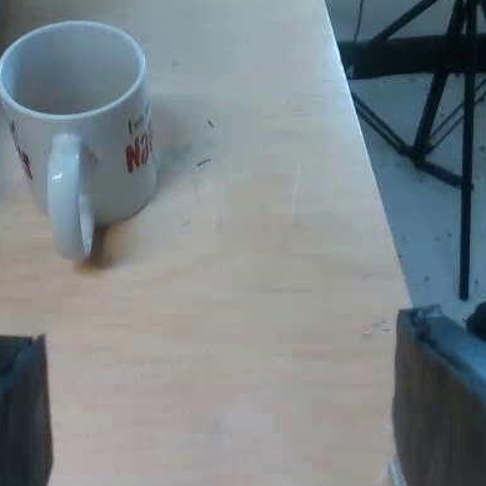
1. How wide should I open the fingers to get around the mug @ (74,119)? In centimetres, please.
Around 8.1 cm across.
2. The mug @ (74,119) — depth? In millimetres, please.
The mug @ (74,119) sits about 398 mm away.
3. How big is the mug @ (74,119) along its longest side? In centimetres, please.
About 12.2 cm.
